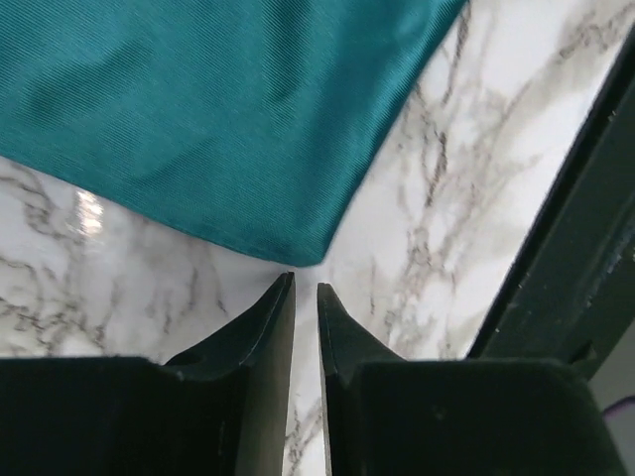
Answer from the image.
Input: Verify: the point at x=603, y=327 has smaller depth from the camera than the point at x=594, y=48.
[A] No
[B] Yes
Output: A
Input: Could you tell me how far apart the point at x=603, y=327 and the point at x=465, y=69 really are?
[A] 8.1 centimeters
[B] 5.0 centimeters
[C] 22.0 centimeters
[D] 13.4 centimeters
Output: C
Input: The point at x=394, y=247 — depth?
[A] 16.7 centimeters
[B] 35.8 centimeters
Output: A
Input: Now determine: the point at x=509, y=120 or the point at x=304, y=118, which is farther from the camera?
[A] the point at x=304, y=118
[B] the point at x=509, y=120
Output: B
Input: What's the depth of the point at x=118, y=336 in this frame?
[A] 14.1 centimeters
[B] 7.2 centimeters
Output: A
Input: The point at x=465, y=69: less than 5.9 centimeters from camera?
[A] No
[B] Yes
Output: A
